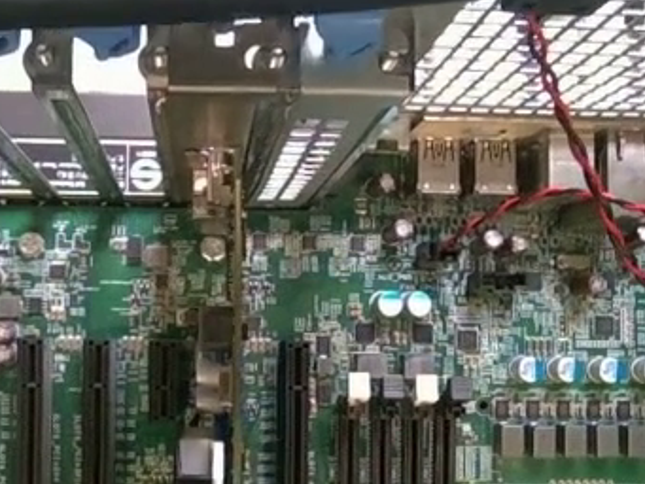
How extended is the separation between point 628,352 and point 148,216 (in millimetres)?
164

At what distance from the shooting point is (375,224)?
0.250 metres

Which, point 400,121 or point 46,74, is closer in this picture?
point 46,74

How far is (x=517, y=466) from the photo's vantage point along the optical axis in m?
0.245

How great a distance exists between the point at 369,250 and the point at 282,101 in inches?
4.47

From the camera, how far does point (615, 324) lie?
0.849ft

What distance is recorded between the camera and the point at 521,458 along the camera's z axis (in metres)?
0.246

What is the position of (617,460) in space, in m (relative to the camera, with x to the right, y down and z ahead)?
(0.096, 0.072, 0.252)

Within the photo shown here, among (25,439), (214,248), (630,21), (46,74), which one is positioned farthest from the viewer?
(214,248)

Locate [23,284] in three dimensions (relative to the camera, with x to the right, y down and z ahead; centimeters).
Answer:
(-9.5, 1.3, 22.7)

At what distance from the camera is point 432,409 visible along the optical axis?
0.232 meters

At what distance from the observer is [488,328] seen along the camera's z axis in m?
0.251

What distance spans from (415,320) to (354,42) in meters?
0.133

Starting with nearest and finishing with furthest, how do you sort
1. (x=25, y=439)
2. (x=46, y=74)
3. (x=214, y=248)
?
(x=46, y=74)
(x=25, y=439)
(x=214, y=248)

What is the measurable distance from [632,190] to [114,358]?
162 millimetres

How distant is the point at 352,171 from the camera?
0.244 metres

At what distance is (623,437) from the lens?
0.815ft

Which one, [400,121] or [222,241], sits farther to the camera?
[222,241]

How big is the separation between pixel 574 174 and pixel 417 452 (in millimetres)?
96

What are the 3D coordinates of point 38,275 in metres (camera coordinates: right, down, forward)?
(-0.091, 0.010, 0.229)

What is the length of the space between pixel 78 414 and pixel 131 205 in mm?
69

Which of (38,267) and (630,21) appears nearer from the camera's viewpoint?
(630,21)

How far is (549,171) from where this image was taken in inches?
9.11
